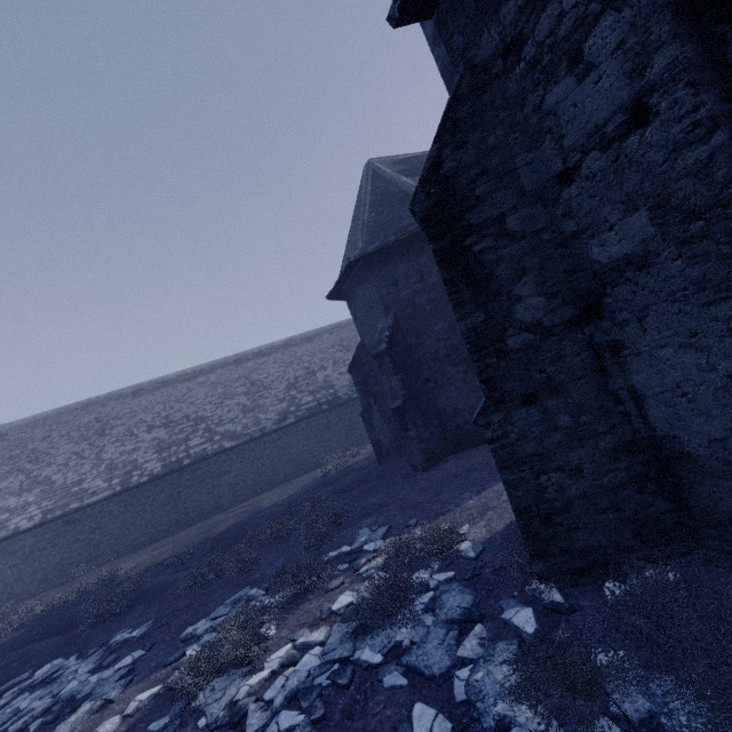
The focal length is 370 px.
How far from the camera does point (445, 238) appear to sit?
14.9 feet

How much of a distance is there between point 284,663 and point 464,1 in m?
8.56

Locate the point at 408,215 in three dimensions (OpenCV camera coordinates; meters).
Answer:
(1.44, -5.05, 12.30)

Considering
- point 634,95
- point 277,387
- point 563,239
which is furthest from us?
point 277,387

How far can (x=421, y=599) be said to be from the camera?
15.9 ft

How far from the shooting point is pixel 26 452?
66.3 ft

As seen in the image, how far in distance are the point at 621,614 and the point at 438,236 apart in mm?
4258

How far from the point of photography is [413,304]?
12.2m

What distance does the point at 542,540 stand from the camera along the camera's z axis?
4.39 m

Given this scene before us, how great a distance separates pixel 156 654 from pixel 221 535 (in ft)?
23.6

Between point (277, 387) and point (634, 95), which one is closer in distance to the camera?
point (634, 95)

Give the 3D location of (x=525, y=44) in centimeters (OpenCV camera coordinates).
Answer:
(167, -337, 383)

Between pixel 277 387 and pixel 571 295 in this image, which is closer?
pixel 571 295

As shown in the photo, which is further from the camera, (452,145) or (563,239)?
(452,145)

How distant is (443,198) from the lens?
177 inches

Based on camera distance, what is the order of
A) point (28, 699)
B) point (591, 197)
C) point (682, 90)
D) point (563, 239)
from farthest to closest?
point (28, 699)
point (563, 239)
point (591, 197)
point (682, 90)

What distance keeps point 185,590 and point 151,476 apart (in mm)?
11616

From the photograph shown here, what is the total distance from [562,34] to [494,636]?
20.3ft

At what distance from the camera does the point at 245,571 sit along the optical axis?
8.62 m

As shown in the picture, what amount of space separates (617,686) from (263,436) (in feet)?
63.6

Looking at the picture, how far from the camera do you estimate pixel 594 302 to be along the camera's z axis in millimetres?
4059

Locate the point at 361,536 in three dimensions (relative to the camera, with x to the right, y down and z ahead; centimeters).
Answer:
(-9, 376, 805)

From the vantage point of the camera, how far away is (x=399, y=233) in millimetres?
11688
